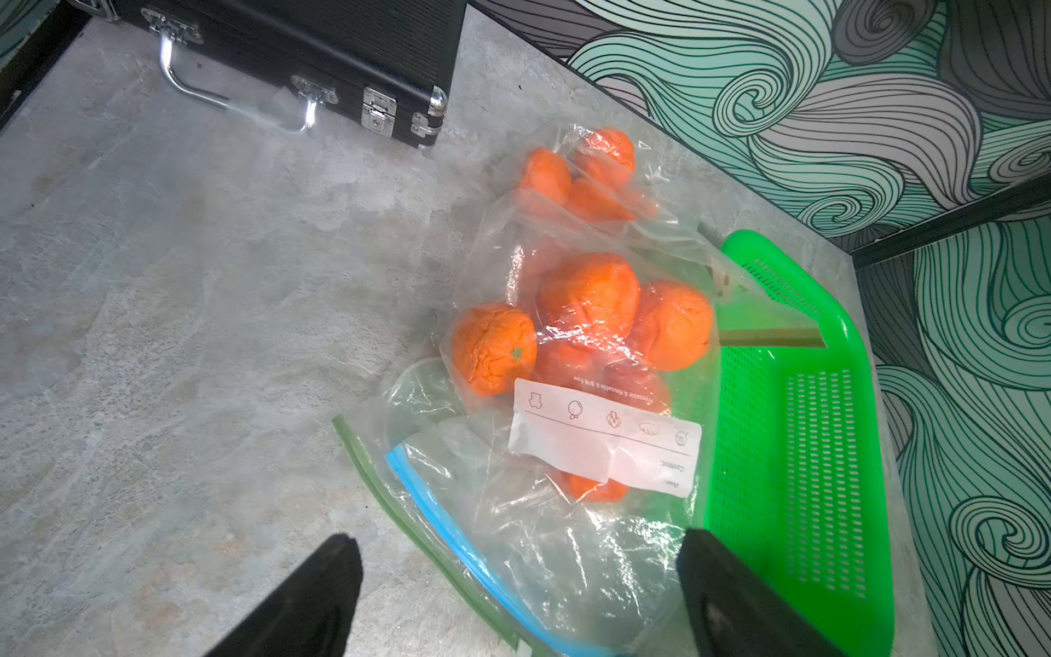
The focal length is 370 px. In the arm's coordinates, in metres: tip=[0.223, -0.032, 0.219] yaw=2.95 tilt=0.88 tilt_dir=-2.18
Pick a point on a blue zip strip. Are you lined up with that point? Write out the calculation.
Blue zip strip: pixel (439, 518)
Where the gripper would land, going straight down: (405, 495)
Offset right in the picture ≈ 0.023 m
Offset up in the picture ≈ -0.014 m
Picture right, in the arm's axes = (cos(yaw), sin(yaw)) = (cos(2.95), sin(2.95)) = (-0.982, 0.190)
Picture up, in the arm's axes = (-sin(yaw), cos(yaw)) = (-0.190, -0.982)
Move = offset right × picture right + offset up × picture up = 0.023 × (-0.982, 0.190) + (-0.014) × (-0.190, -0.982) = (-0.020, 0.018) m
New position = tip + move = (0.223, -0.032) + (-0.020, 0.018) = (0.203, -0.014) m
Distance to move = √((-0.020)² + 0.018²) = 0.027 m
Lined up (within 0.02 m)? 0.027 ≥ 0.02, so no
